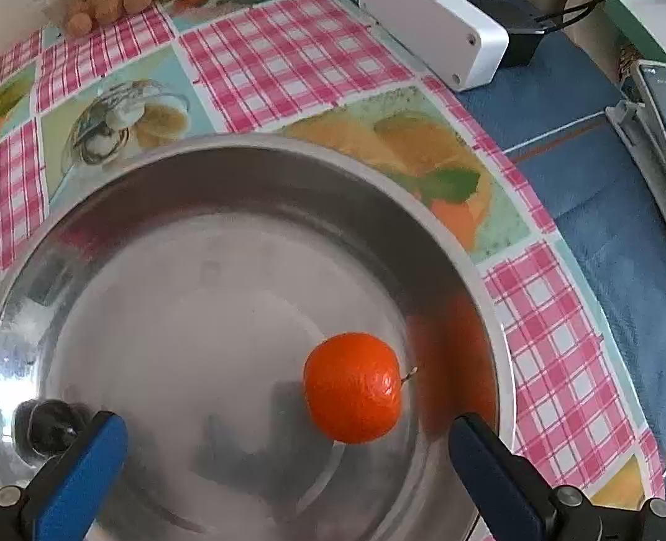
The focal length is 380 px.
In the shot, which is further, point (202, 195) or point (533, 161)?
point (533, 161)

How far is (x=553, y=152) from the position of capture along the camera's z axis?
0.203m

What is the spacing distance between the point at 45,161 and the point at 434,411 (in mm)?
272

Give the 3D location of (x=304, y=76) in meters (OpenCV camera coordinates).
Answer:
(-0.014, -0.122, 0.216)

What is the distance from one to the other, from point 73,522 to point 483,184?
21.8cm

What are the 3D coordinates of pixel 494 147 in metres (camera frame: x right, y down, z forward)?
(0.095, -0.072, 0.200)

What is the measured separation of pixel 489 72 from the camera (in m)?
0.204

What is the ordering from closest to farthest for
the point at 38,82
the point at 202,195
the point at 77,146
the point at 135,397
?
1. the point at 135,397
2. the point at 202,195
3. the point at 77,146
4. the point at 38,82

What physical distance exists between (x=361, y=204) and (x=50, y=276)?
0.150 meters

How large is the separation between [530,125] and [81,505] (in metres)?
0.282

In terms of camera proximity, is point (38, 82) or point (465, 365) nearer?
point (465, 365)

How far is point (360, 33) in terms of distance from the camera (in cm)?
23.2

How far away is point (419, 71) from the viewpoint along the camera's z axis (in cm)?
22.1

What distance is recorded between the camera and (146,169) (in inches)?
6.09

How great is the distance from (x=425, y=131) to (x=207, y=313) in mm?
152

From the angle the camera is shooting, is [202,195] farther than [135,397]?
Yes

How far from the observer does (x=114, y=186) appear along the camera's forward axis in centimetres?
15.2

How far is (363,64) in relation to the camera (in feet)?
0.723

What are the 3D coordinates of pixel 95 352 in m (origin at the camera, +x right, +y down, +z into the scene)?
(-0.113, 0.038, 0.154)

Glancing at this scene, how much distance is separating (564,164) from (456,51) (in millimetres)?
93

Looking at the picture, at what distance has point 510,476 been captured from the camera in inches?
2.89

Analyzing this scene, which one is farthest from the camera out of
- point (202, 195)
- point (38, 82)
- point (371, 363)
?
point (38, 82)

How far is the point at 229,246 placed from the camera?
173 mm
